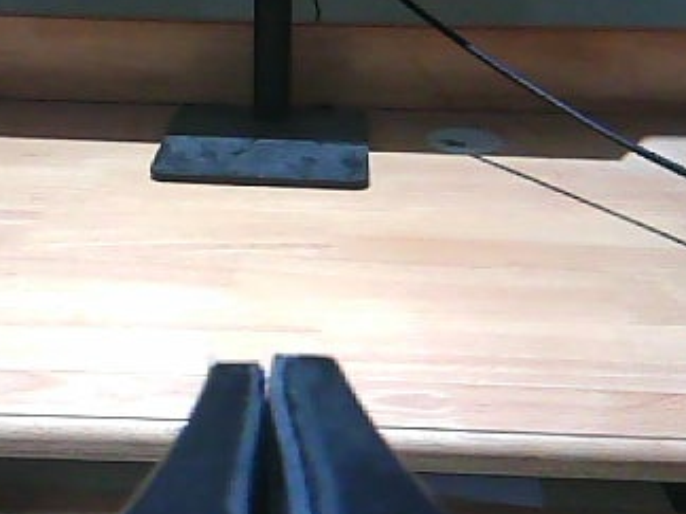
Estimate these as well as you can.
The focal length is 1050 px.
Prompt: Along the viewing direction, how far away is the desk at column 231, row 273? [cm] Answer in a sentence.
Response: From the viewpoint of this photo, the desk at column 231, row 273 is 67.5 centimeters away.

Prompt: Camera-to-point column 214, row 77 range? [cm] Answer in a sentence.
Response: The depth of point column 214, row 77 is 98.6 centimeters.

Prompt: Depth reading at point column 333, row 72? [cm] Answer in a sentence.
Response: Looking through the camera, point column 333, row 72 is about 98.9 centimeters away.

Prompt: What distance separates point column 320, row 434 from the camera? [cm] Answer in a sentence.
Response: Seen from the camera, point column 320, row 434 lies at a depth of 9.7 centimeters.

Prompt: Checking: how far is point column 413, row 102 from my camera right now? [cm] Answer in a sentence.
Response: The estimated depth of point column 413, row 102 from the camera is 100.4 centimeters.

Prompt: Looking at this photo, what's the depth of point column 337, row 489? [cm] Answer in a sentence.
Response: Point column 337, row 489 appears at a camera distance of 8.9 centimeters.

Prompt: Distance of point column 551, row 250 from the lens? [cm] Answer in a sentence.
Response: The distance between the lens and point column 551, row 250 is 73.0 centimeters.

